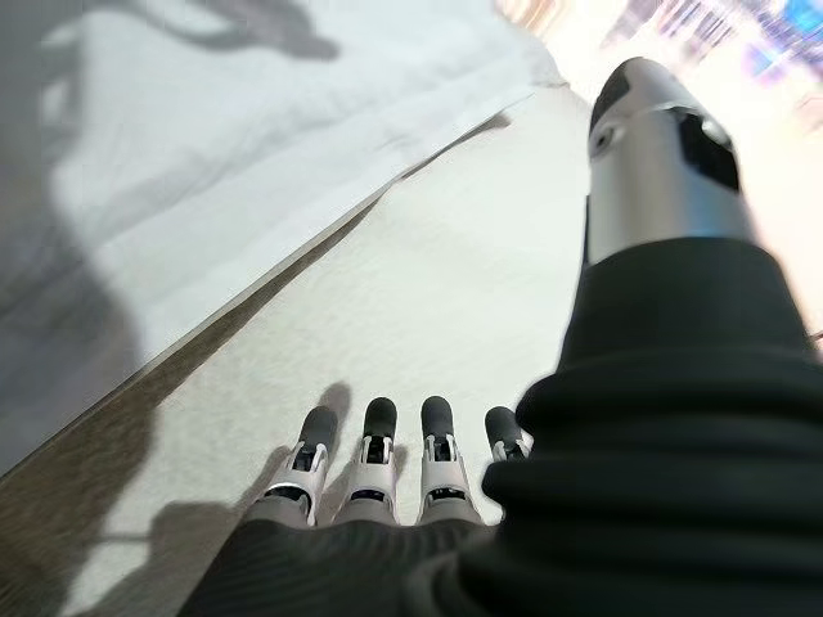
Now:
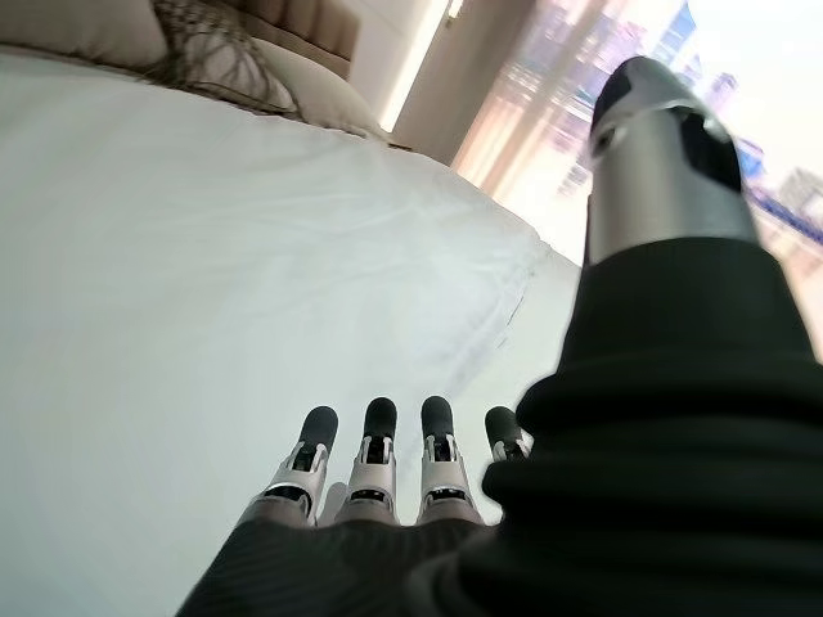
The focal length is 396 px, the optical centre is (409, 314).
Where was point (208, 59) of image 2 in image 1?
out of view
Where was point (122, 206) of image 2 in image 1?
out of view
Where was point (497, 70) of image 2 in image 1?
out of view
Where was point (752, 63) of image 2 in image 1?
out of view
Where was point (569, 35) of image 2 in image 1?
out of view
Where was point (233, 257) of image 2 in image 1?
out of view
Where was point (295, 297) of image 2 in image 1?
out of view
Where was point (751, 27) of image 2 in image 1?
out of view
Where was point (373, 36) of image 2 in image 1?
out of view
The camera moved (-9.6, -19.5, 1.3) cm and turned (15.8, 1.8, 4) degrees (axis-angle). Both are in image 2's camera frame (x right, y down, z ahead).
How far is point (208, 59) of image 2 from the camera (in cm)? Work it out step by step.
In image 1: out of view, so can't triangulate
Estimated depth ≈ 105.8 cm
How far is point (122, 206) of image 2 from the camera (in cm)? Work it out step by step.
In image 1: out of view, so can't triangulate
Estimated depth ≈ 38.9 cm
